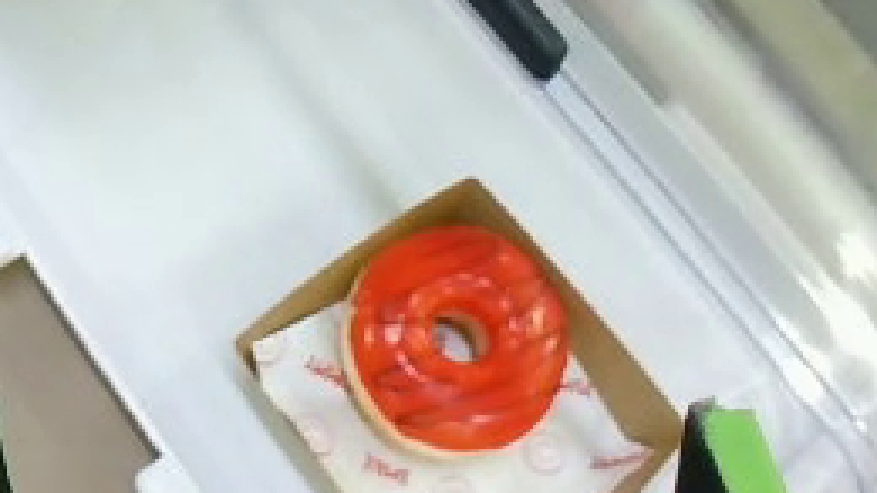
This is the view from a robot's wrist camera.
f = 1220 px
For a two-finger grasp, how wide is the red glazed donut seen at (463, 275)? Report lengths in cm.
roughly 8.7 centimeters
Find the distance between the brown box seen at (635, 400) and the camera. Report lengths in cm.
roughly 48.4 centimeters
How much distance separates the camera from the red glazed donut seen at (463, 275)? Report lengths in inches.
roughly 18.9 inches
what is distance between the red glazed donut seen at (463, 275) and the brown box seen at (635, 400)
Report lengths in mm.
roughly 92 millimeters
